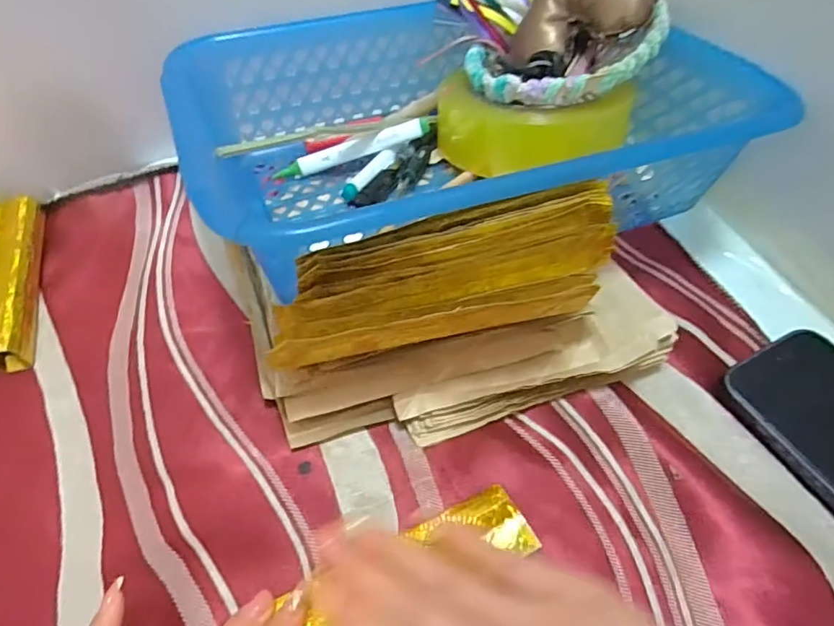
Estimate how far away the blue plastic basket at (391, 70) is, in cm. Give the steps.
Endpoints: (191, 204), (780, 82)
Actual span ≈ 39.3 cm
Span in the image = sqrt((780 - 191)^2 + (204 - 82)^2) = 602 px
Focal length ≈ 540 px
Distance = focal length * actual span / span in the image = 540 * 39.3 / 602 = 35.3 cm
